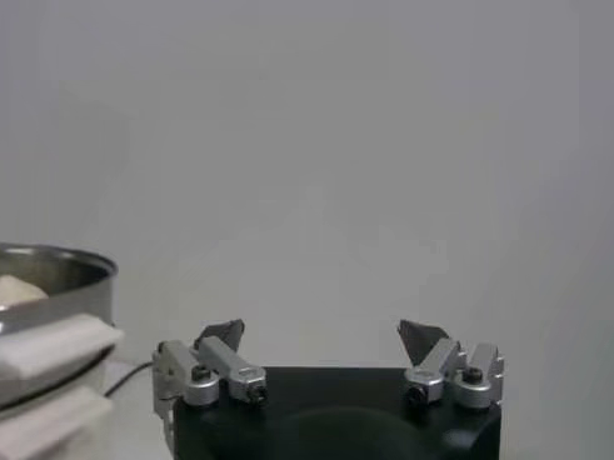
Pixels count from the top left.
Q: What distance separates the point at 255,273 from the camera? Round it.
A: Approx. 59 cm
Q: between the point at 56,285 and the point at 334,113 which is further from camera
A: The point at 334,113
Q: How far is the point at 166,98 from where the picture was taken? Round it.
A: Approx. 63 cm
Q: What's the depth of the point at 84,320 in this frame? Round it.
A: Approx. 31 cm
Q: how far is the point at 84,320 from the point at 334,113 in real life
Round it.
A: Approx. 38 cm
